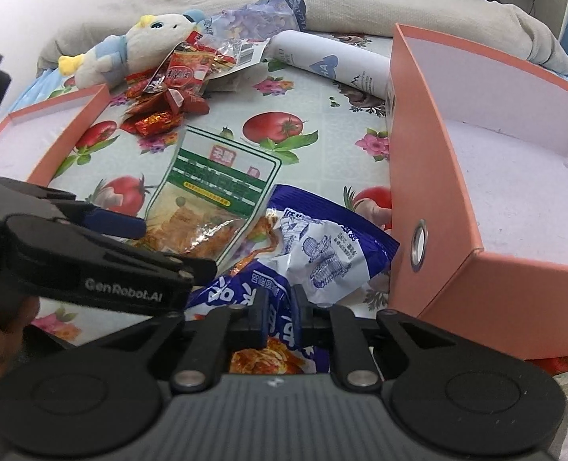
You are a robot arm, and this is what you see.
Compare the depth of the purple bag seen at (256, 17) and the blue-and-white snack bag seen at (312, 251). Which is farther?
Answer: purple bag
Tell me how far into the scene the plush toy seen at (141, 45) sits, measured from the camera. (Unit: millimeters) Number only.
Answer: 368
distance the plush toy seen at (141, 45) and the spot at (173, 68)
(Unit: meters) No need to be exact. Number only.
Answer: 0.11
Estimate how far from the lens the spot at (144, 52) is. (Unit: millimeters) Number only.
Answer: 375
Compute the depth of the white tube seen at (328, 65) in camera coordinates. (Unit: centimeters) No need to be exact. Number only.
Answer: 36
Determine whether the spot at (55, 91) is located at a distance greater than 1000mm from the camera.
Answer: no
